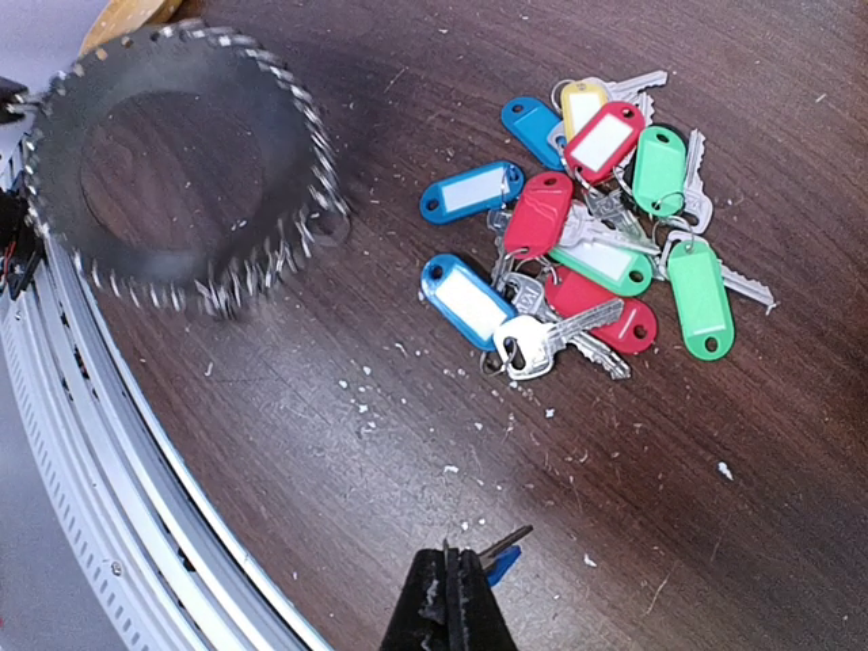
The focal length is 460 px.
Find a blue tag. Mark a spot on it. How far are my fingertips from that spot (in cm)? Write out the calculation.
Where the fingertips would meet: pixel (447, 569), depth ≈ 9.2 cm
Blue tag: pixel (478, 190), depth ≈ 19.8 cm
Forward = object depth - fingertip depth = 19.8 - 9.2 = 10.6 cm
Right of the fingertips ≈ 1.5 cm
Down from the fingertips ≈ -11.3 cm
Distance = √(forward² + right² + down²) = √(10.6² + 1.5² + (-11.3)²) = 15.6 cm
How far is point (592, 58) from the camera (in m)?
0.200
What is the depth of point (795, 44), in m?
0.168
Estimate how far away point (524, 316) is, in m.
0.178
